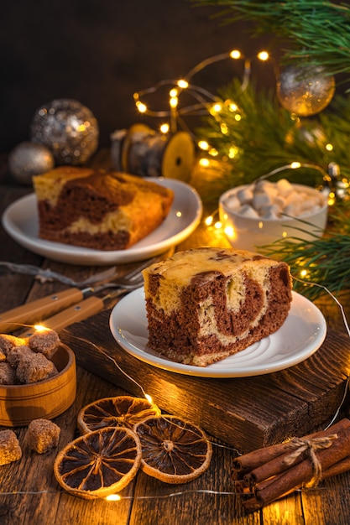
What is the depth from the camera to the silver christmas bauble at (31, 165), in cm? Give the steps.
Edges: (8, 163), (54, 163)
Actual span parallel to the image plane ≈ 6.0 cm
Span in pixels = 54 − 8 = 46 px
Focal length ≈ 1010 px
Distance from the camera = focal length × actual span / span in pixels = 1010 × 6.0 / 46 = 131.7 cm
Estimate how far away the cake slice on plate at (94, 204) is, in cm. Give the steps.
Edges: (33, 186), (172, 203)
Actual span parallel to the image plane ≈ 15.2 cm
Span in pixels = √((172 − 33)² + (203 − 186)²) = 140 px
Distance from the camera = focal length × actual span / span in pixels = 1010 × 15.2 / 140 = 109.7 cm
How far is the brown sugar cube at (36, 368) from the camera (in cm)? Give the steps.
Edges: (15, 372), (57, 372)
Actual span parallel to the image plane ≈ 3.1 cm
Span in pixels = 57 − 15 = 42 px
Distance from the camera = focal length × actual span / span in pixels = 1010 × 3.1 / 42 = 74.5 cm
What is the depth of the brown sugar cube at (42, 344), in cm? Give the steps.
Edges: (30, 336), (57, 349)
Actual span parallel to the image plane ≈ 2.3 cm
Span in pixels = √((57 − 30)² + (349 − 336)²) = 30 px
Distance from the camera = focal length × actual span / span in pixels = 1010 × 2.3 / 30 = 77.4 cm
